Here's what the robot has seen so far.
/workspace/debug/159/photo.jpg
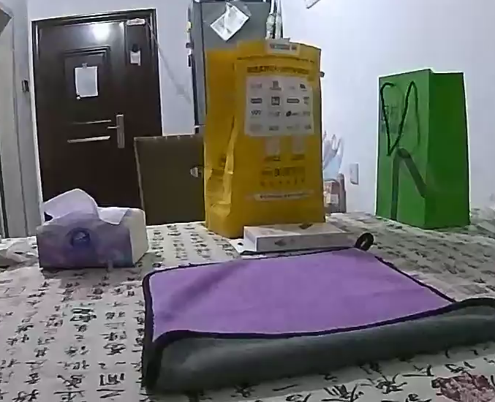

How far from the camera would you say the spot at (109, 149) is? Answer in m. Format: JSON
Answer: {"result_m": 4.85}
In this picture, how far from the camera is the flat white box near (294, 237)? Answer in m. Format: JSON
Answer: {"result_m": 0.74}
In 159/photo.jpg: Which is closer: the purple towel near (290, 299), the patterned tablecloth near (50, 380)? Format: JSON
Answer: {"result": "patterned tablecloth"}
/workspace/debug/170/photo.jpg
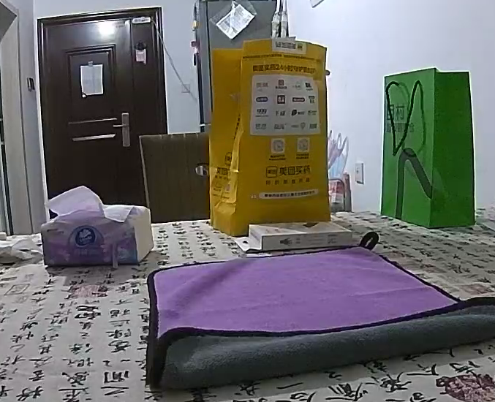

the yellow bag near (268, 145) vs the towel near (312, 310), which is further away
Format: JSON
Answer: {"result": "yellow bag"}
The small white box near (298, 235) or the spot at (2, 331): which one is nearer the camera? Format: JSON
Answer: {"result": "spot at (2, 331)"}
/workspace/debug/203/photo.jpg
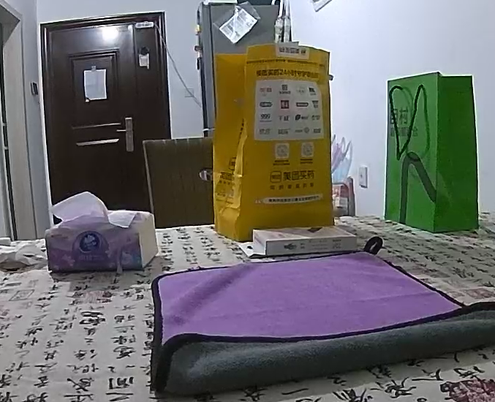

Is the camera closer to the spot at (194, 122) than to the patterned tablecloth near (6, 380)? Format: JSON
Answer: {"result": false}
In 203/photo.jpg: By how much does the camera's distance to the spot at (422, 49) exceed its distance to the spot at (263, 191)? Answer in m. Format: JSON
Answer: {"result_m": 0.86}
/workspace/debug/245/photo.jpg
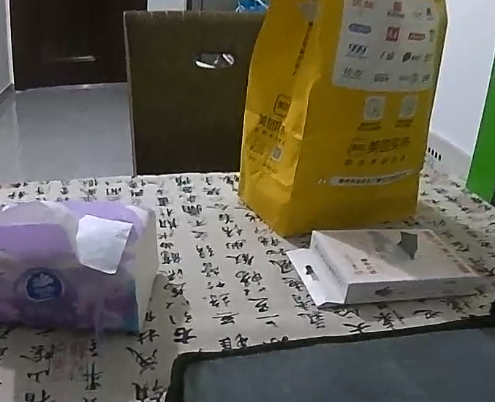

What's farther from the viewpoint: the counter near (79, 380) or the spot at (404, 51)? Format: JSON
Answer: {"result": "spot at (404, 51)"}
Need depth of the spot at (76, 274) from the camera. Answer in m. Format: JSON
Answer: {"result_m": 0.36}
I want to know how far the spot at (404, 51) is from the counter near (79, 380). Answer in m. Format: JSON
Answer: {"result_m": 0.38}
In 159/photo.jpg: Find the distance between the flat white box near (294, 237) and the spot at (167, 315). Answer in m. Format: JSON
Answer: {"result_m": 0.30}
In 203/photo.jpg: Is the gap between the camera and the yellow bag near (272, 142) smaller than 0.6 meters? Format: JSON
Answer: {"result": false}
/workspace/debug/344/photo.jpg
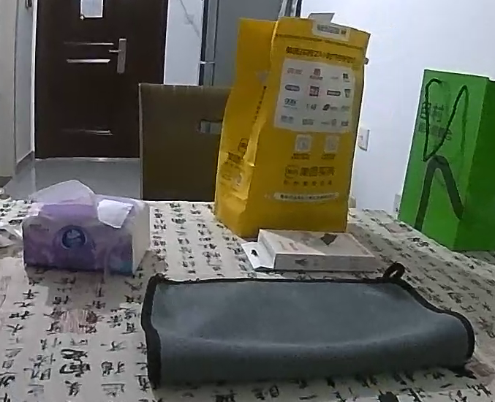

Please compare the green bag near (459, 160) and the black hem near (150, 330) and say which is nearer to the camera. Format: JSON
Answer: {"result": "black hem"}
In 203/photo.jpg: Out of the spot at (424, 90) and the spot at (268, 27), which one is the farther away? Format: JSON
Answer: {"result": "spot at (268, 27)"}
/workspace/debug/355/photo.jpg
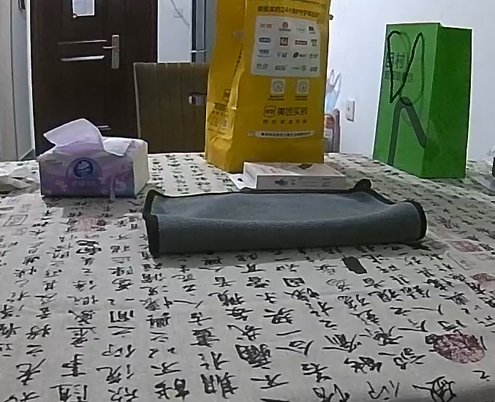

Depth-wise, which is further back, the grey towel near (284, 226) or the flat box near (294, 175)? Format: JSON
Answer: {"result": "flat box"}
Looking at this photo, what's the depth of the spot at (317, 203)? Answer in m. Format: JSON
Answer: {"result_m": 0.65}
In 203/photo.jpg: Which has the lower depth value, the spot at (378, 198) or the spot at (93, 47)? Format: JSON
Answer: {"result": "spot at (378, 198)"}
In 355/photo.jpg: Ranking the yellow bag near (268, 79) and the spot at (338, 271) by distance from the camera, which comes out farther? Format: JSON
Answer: {"result": "yellow bag near (268, 79)"}
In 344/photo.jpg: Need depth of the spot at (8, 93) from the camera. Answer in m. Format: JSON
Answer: {"result_m": 3.92}
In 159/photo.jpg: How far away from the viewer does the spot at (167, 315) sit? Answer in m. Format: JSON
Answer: {"result_m": 0.47}
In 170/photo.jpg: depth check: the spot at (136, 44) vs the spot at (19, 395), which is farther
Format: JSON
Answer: {"result": "spot at (136, 44)"}
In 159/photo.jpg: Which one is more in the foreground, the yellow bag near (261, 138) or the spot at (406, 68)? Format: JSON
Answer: {"result": "yellow bag near (261, 138)"}
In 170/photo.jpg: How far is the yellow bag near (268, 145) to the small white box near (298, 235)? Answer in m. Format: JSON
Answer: {"result_m": 0.16}
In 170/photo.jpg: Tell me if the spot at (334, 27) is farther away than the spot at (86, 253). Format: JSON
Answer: {"result": true}
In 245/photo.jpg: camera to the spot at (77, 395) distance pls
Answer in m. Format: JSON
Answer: {"result_m": 0.32}
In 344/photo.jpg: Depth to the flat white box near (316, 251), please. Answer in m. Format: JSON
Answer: {"result_m": 0.66}
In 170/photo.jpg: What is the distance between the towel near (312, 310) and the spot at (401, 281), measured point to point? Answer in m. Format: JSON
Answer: {"result_m": 0.13}
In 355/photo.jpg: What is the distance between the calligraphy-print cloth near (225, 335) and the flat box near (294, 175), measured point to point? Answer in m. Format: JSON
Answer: {"result_m": 0.42}
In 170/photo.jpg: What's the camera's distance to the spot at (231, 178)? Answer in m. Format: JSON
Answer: {"result_m": 0.86}
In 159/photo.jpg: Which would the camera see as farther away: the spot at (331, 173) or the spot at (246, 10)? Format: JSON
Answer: {"result": "spot at (246, 10)"}
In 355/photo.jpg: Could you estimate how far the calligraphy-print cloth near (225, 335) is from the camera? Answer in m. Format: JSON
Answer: {"result_m": 0.36}
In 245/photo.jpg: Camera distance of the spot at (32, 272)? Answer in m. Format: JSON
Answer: {"result_m": 0.36}
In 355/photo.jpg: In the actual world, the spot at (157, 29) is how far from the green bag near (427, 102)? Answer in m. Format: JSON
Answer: {"result_m": 4.21}
